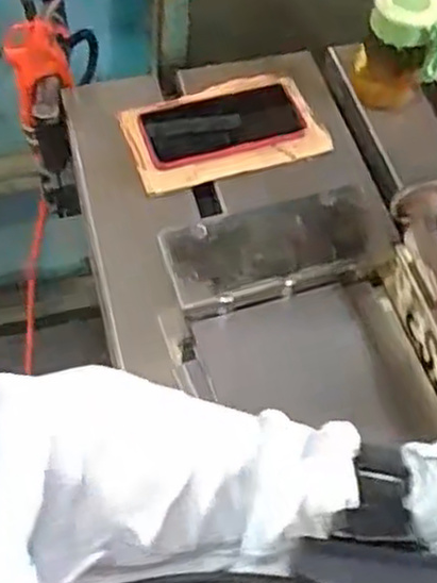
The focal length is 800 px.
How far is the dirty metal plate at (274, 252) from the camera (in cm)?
59.6
